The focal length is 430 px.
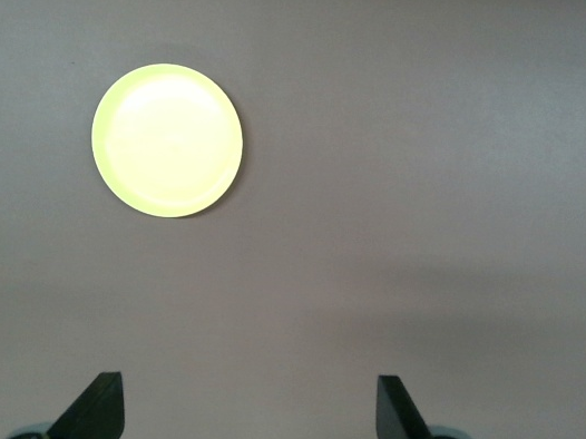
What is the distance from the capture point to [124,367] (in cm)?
57.9

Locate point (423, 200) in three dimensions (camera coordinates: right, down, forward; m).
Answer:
(0.169, -0.025, 0.560)

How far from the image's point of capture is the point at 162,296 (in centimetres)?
56.7

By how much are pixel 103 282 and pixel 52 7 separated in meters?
0.345

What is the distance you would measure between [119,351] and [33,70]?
1.234 ft

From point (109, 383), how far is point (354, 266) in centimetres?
45.6

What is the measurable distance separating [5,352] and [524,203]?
0.723m

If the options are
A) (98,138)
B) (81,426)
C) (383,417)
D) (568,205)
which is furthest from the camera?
(568,205)

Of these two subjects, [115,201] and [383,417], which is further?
[115,201]

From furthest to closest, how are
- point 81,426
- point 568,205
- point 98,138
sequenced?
point 568,205
point 98,138
point 81,426

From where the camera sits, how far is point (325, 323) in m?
0.579

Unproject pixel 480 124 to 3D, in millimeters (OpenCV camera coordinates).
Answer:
(237, -120, 549)

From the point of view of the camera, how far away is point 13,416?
0.584 meters

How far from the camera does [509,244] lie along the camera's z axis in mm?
571

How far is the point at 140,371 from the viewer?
0.580 m

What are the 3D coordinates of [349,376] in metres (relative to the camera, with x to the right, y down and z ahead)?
(0.077, 0.216, 0.590)

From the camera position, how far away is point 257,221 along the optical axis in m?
0.557

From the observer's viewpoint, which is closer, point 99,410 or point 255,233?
point 99,410

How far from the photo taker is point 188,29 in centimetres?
52.3

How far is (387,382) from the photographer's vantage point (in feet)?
0.455

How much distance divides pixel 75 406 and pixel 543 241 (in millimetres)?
598

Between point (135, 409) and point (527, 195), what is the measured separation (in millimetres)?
602
